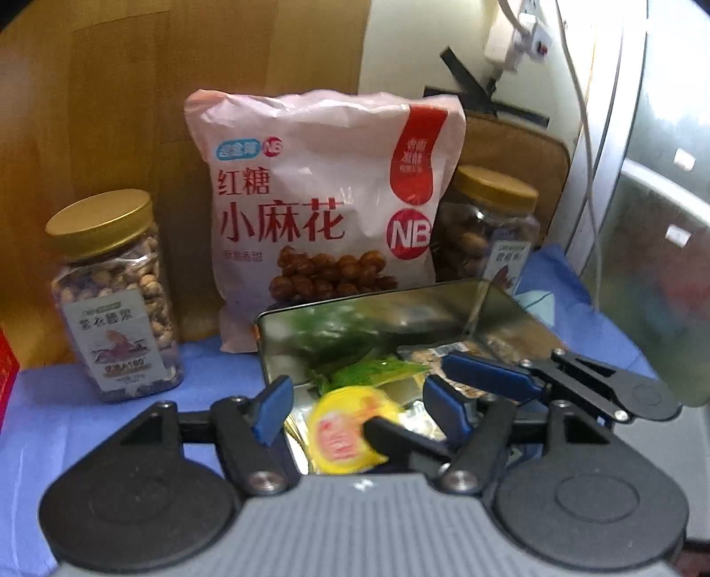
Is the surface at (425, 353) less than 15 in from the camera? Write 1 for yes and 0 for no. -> 1
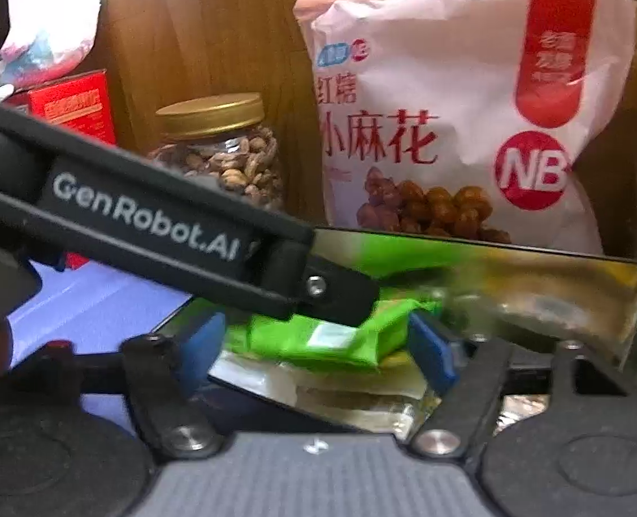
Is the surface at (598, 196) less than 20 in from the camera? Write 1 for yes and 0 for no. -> 1
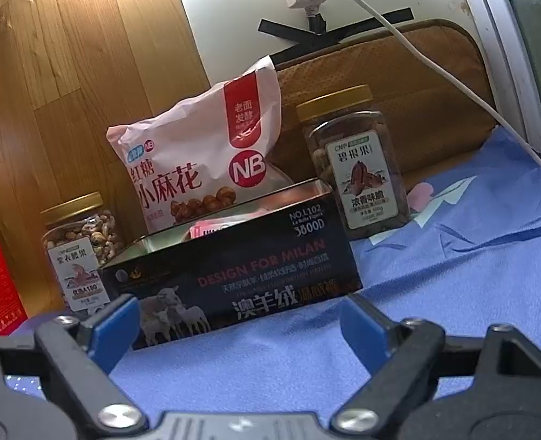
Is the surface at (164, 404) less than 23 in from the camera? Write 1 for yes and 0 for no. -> 1
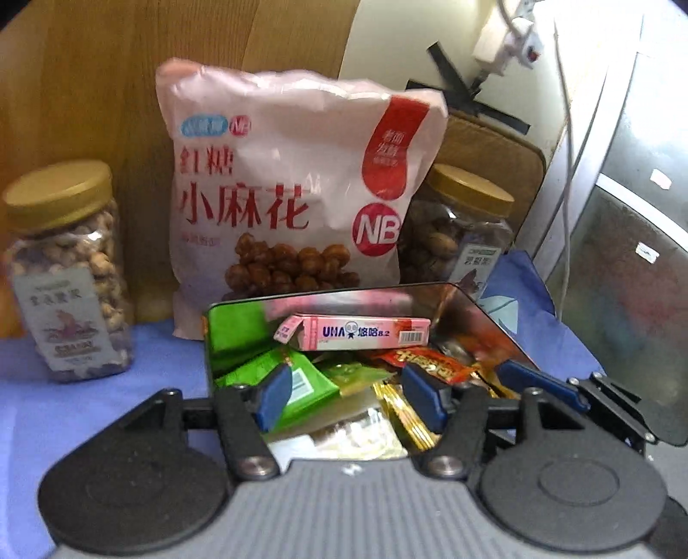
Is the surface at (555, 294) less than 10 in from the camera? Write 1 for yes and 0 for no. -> 0
